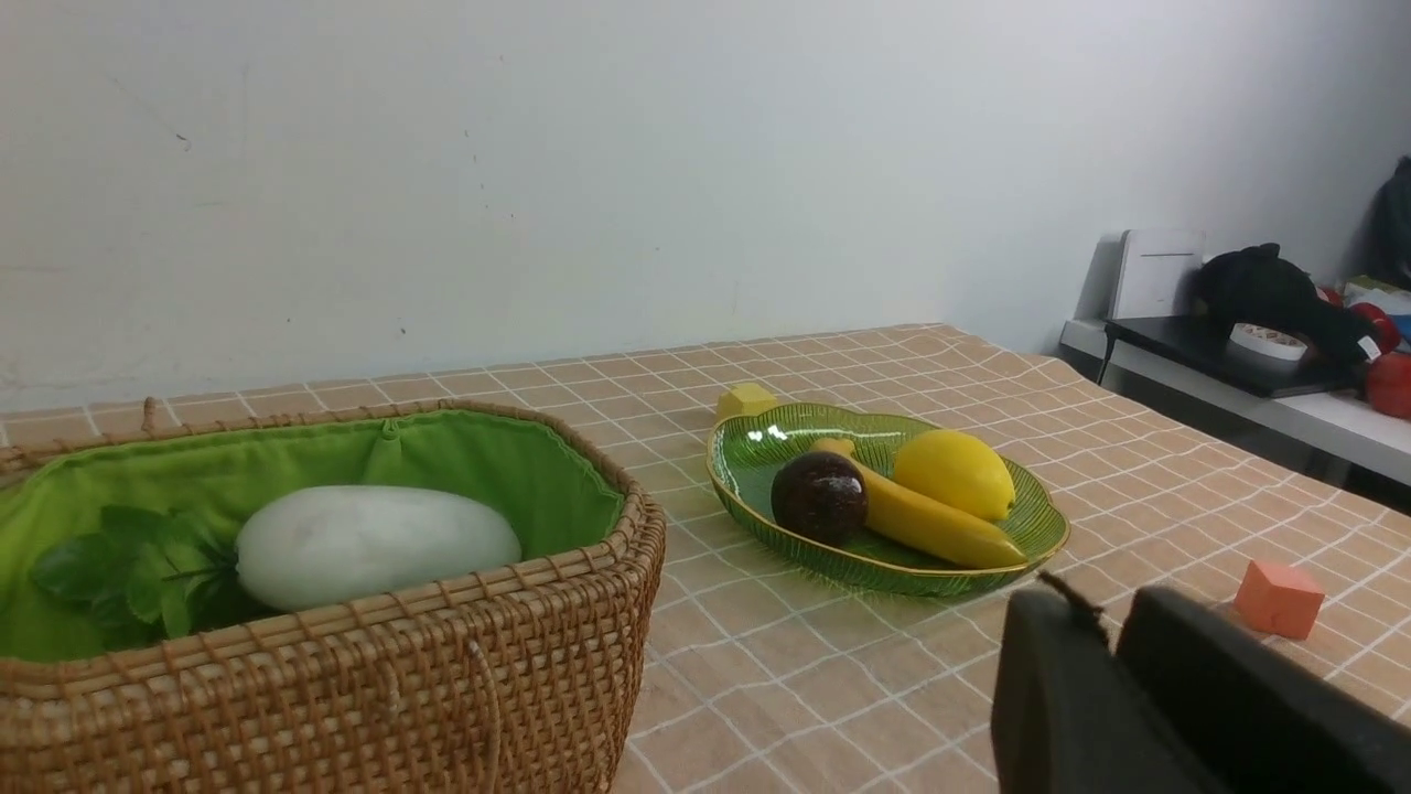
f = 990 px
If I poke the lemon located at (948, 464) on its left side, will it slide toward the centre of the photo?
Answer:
No.
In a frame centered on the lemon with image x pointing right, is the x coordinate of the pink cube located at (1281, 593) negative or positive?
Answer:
Positive.
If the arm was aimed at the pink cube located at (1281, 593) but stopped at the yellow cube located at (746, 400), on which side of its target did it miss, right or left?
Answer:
Left.
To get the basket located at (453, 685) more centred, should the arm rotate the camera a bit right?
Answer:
No.
